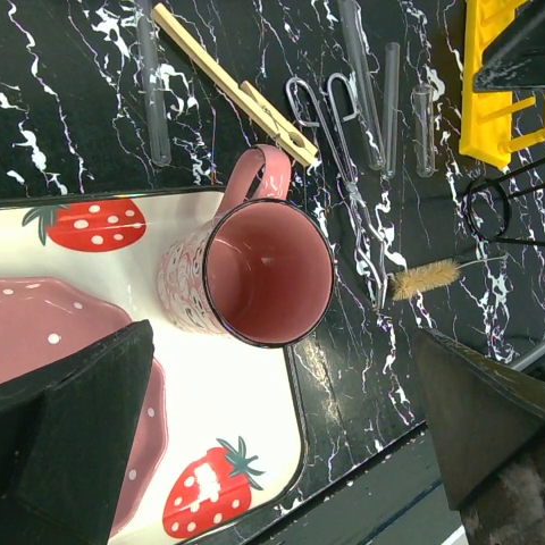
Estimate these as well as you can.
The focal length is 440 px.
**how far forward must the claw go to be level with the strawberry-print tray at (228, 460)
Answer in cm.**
~3.6cm

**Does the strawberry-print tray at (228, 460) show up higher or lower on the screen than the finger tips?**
Lower

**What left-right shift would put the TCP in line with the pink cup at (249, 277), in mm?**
Left 32mm

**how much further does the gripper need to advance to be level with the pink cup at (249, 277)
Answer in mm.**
~152mm

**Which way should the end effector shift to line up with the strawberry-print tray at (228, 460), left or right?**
Left

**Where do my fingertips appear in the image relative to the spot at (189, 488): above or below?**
Above

